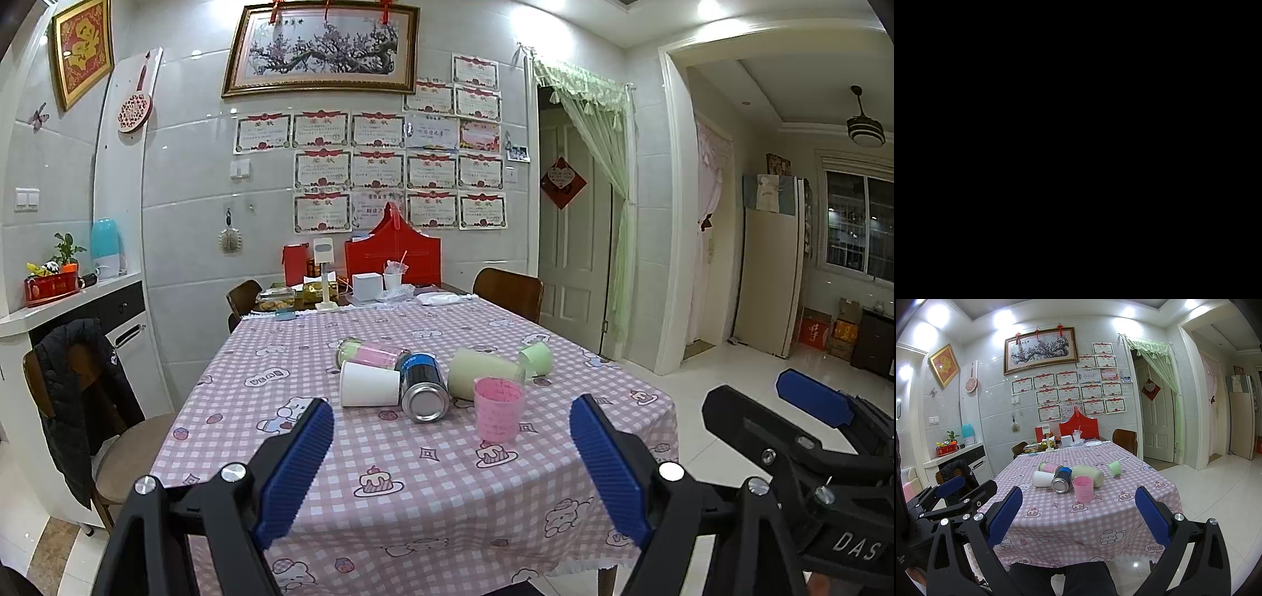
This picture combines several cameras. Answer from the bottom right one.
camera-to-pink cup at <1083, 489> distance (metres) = 0.40
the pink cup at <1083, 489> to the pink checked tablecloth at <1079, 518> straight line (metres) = 0.09
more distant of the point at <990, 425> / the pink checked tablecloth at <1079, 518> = point at <990, 425>
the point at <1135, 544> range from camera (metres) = 0.38
